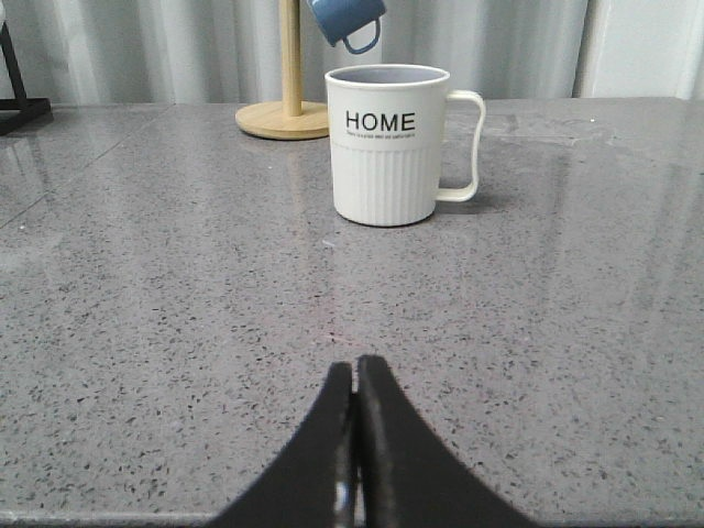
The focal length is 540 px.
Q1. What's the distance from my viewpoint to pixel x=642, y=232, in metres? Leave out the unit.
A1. 0.376

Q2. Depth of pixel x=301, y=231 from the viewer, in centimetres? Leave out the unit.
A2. 37.9

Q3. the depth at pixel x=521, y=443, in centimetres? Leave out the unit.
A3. 21.0

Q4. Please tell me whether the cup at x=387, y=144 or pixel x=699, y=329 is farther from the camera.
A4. cup at x=387, y=144

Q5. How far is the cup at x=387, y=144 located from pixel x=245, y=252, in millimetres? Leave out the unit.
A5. 116

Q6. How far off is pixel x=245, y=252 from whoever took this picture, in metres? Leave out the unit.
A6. 0.352

